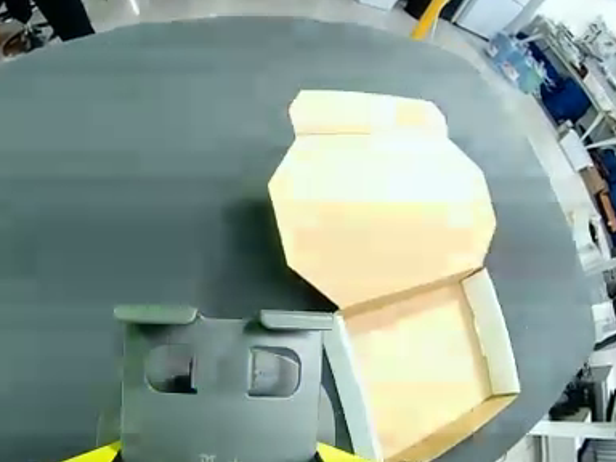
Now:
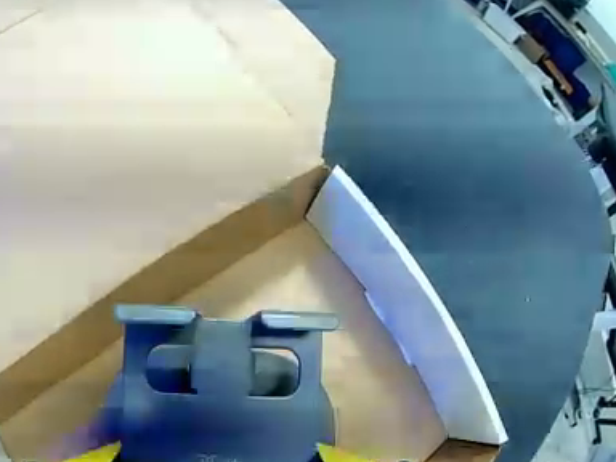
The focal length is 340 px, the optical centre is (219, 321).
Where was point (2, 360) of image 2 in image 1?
[390, 290]
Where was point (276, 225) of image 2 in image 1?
[456, 281]
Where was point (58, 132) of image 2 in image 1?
[425, 215]
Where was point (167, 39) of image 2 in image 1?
[455, 193]
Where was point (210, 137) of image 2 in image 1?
[460, 243]
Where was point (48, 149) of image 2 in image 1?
[422, 220]
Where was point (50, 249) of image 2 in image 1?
[417, 258]
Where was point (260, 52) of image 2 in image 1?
[476, 213]
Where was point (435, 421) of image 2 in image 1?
[487, 386]
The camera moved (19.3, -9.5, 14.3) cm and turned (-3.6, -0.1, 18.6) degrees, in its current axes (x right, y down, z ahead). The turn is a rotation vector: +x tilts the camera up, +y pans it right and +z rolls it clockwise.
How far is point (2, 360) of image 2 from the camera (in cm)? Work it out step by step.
Match in image 1: (390, 290)
Lens distortion: too large to triangulate
Estimated depth ≈ 9.8 cm
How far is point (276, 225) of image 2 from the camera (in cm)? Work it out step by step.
Match in image 1: (456, 281)
Lens distortion: too large to triangulate
Estimated depth ≈ 13.8 cm
